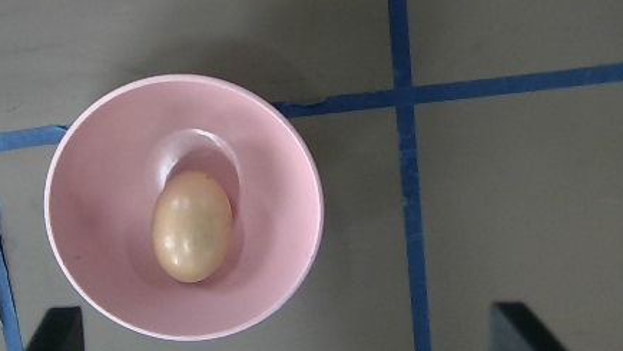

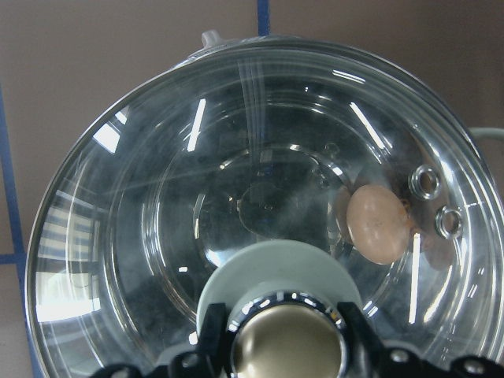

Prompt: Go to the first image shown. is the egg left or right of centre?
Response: left

